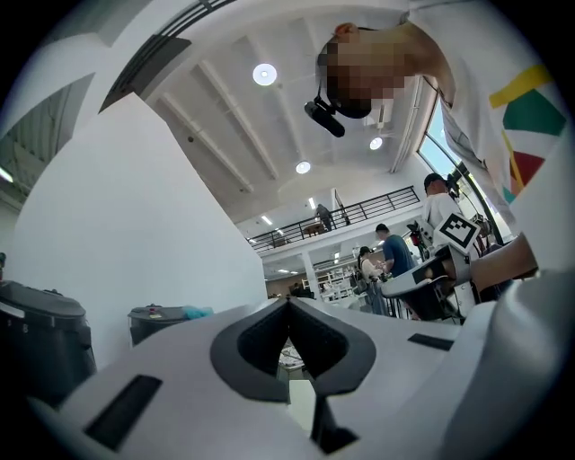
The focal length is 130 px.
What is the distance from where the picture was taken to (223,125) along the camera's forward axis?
147.55 inches

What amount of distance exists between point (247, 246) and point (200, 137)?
422.6 centimetres

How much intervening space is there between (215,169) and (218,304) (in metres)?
5.451

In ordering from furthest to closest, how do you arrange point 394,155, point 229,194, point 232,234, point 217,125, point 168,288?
point 229,194 → point 394,155 → point 217,125 → point 232,234 → point 168,288

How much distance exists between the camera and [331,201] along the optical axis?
7.026 m

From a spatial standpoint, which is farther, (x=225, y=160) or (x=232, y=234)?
(x=225, y=160)

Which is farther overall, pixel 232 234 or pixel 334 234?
pixel 334 234

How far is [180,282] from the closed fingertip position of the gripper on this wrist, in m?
1.818

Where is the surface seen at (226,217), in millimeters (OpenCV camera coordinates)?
(-1253, -303, 2667)

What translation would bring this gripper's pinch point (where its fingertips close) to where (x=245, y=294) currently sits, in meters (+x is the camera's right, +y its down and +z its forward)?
(-0.820, 1.150, 2.344)

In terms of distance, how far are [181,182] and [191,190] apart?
0.671ft

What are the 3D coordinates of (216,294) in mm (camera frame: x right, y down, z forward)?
(-1044, 917, 1786)

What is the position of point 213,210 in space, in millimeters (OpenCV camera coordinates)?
(-1360, -402, 2303)

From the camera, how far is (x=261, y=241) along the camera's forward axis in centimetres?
633.1

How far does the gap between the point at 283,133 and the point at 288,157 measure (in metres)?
1.177

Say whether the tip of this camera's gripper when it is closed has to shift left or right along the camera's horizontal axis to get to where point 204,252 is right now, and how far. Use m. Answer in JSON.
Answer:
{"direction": "left", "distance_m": 1.239}

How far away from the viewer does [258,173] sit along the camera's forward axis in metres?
6.085

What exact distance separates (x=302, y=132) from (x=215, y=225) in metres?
4.735

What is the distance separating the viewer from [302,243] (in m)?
5.161

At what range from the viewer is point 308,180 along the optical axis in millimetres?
6204

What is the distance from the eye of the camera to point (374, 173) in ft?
18.080

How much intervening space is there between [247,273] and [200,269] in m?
1.211

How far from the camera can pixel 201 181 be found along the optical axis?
7.081ft

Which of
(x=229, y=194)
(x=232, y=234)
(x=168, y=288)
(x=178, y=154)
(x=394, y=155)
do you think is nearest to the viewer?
(x=168, y=288)

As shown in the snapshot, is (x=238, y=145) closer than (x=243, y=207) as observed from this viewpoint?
Yes

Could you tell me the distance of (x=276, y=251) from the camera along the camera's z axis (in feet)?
17.832

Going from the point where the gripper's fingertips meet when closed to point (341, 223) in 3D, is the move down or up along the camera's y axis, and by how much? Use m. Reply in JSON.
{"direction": "up", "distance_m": 0.424}
